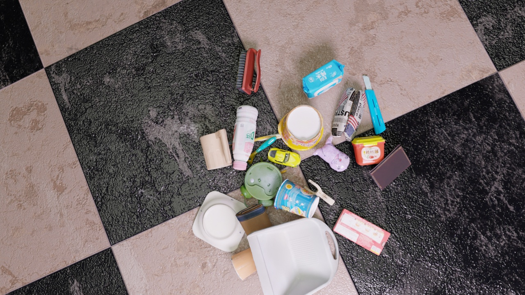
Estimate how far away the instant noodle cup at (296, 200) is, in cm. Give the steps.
Opposite edges: (277, 192), (316, 209)
Real size across the line of sight ≈ 12.7 cm
Size in pixels = √((316 − 277)² + (209 − 192)²) = 43 px
Focal length ≈ 380 px
Depth = focal length × real size ÷ size in pixels = 380 × 12.7 ÷ 43 = 112.2 cm
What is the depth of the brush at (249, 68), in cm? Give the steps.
Opposite edges: (252, 48), (247, 94)
Real size across the line of sight ≈ 14.8 cm
Size in pixels = √((252 − 247)² + (94 − 48)²) = 46 px
Depth = focal length × real size ÷ size in pixels = 380 × 14.8 ÷ 46 = 122.3 cm
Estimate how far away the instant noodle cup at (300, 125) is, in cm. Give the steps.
Opposite edges: (277, 127), (323, 127)
Real size across the line of sight ≈ 13.9 cm
Size in pixels = 323 − 277 = 46 px
Depth = focal length × real size ÷ size in pixels = 380 × 13.9 ÷ 46 = 114.8 cm
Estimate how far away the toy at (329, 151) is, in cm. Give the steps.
Opposite edges: (323, 145), (346, 168)
Real size across the line of sight ≈ 10.0 cm
Size in pixels = √((346 − 323)² + (168 − 145)²) = 33 px
Depth = focal length × real size ÷ size in pixels = 380 × 10.0 ÷ 33 = 115.2 cm
